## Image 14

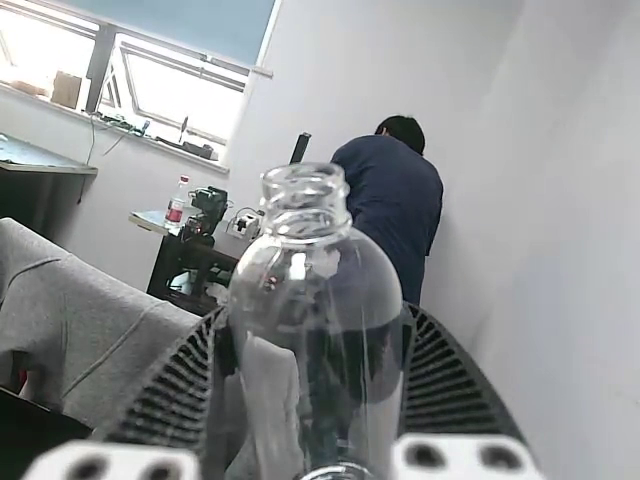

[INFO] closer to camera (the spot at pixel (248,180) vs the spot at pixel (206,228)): the spot at pixel (206,228)
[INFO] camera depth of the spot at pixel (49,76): 2.6m
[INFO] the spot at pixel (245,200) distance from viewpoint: 2.7m
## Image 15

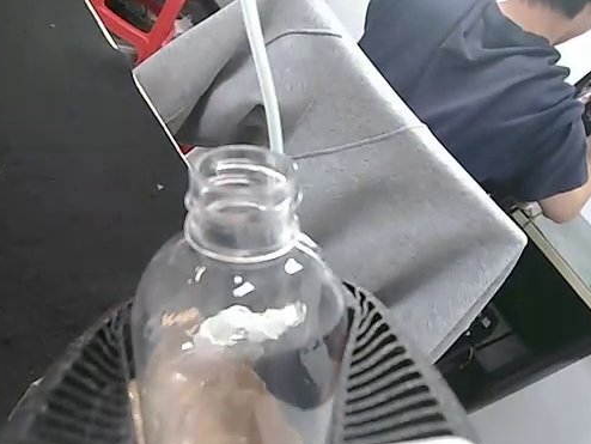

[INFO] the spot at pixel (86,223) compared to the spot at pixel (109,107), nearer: the spot at pixel (86,223)
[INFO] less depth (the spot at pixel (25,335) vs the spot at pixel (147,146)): the spot at pixel (25,335)
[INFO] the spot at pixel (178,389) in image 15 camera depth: 0.1m
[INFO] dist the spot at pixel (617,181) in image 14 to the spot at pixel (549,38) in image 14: 1.3m
